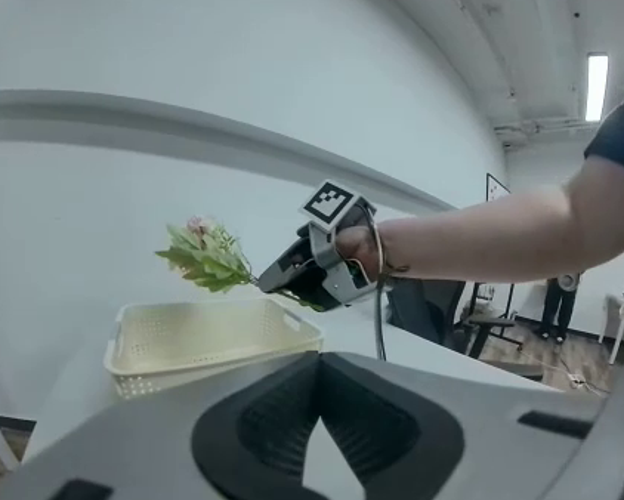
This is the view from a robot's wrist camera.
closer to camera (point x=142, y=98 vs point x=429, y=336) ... Point x=142, y=98
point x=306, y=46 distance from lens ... 0.882 m
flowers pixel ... x=204, y=258
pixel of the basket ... x=210, y=338
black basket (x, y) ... Not in frame
